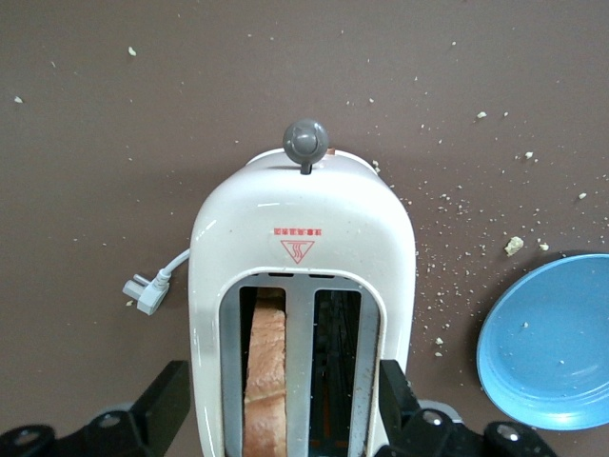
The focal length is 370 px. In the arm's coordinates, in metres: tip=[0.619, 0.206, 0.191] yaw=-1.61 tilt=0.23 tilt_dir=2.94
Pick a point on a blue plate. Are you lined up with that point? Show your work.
Blue plate: pixel (544, 335)
Spot straight below the gripper: (287, 350)
Offset right in the image ≈ 0.245 m
Offset up in the image ≈ -0.112 m (measured in the arm's xy plane; from this camera angle, the point appears above the landing spot)
Image right, in the arm's axes = (cos(yaw), sin(yaw)) = (cos(-1.61), sin(-1.61)) = (-0.039, -0.999)
Image up, in the arm's axes = (-sin(yaw), cos(yaw)) = (0.999, -0.039)
Move = offset right · image right + offset up · image up = 0.245 · (-0.039, -0.999) + (-0.112) · (0.999, -0.039) = (-0.121, -0.240) m
Goal = tip + move = (0.619, 0.206) + (-0.121, -0.240) = (0.498, -0.034) m
Distance to move = √((-0.121)² + (-0.240)²) = 0.269 m
Lined up (within 0.02 m)? 0.269 ≥ 0.02, so no
